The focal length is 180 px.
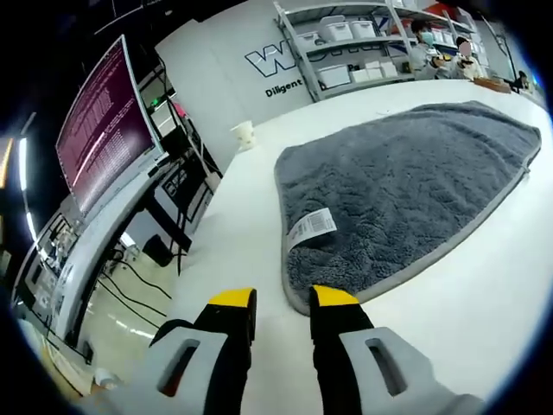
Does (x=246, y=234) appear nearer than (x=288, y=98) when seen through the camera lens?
Yes

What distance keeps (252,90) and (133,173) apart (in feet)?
8.28

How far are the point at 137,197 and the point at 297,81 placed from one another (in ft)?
8.75

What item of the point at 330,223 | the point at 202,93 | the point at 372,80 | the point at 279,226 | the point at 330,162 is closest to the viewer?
the point at 330,223

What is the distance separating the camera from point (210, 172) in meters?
2.53

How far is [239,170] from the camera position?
0.44 meters

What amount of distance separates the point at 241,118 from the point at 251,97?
1.095 ft

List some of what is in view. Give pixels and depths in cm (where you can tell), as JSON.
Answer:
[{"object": "white care label", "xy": [311, 226], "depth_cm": 16.8}, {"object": "small white paper cup", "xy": [244, 134], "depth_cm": 53.7}, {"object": "white table", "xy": [250, 224], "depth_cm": 24.3}, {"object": "large monitor", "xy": [104, 129]}, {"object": "towel", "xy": [405, 185], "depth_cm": 16.3}]

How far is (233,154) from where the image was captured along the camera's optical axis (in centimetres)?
257.9

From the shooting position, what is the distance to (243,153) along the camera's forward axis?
0.56 metres

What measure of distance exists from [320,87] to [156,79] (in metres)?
2.82

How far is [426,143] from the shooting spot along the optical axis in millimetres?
199

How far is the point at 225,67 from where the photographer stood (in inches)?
75.03

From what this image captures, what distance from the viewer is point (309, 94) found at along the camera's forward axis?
223.3 centimetres

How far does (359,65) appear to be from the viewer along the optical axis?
1917 mm

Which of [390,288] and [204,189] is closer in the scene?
[390,288]

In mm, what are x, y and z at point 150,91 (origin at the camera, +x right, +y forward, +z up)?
(-2353, 2197, 2119)

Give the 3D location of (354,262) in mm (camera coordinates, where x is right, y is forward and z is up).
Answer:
(58, 130, -43)
